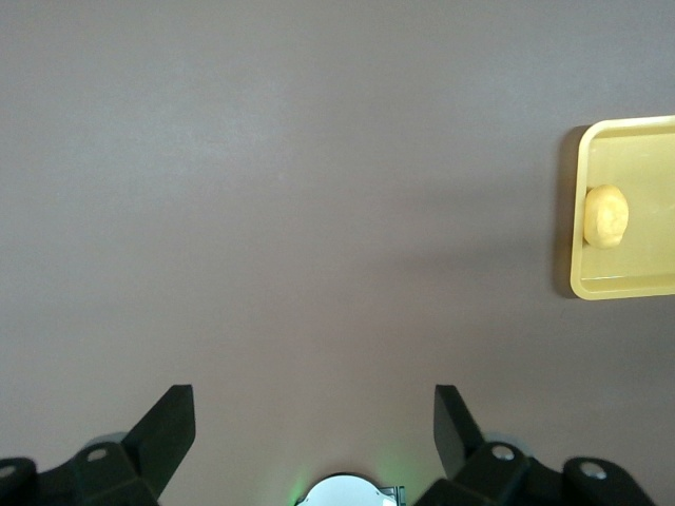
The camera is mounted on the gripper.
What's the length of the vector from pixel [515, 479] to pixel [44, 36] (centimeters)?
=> 73.8 cm.
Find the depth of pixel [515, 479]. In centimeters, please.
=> 9.5 cm.
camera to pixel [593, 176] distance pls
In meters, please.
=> 0.598 m.
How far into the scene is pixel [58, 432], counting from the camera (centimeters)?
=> 70.2 cm.
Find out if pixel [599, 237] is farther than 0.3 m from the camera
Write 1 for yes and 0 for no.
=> 1
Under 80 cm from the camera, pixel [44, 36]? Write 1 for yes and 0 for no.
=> 1
